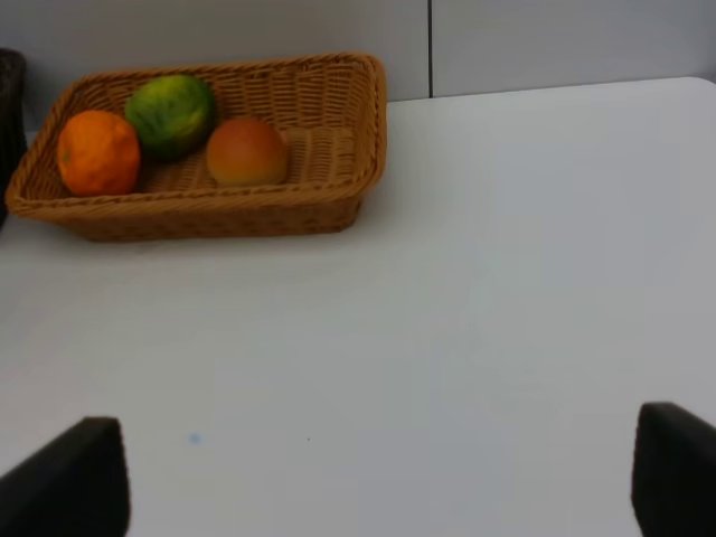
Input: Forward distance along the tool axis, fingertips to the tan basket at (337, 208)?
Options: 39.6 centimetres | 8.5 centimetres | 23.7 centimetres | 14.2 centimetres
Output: 39.6 centimetres
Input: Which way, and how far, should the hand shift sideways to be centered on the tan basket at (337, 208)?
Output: 1.7 centimetres to the left
